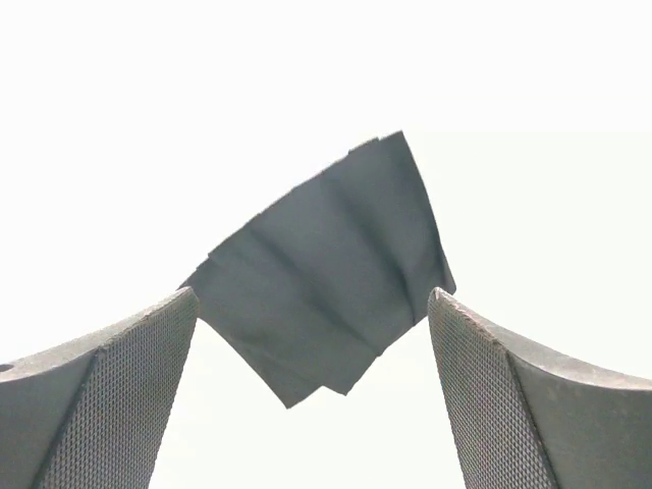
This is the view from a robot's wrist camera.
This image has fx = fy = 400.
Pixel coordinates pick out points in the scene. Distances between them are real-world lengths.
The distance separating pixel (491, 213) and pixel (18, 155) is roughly 491 mm.
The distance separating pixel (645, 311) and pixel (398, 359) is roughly 357 mm.
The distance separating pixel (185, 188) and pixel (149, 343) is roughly 312 mm.
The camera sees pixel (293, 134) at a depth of 417 mm.
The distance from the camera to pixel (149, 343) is 107 mm.
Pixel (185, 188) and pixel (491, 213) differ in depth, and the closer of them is pixel (185, 188).
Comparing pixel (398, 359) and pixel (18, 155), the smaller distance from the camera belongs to pixel (18, 155).
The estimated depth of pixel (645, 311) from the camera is 530 mm.
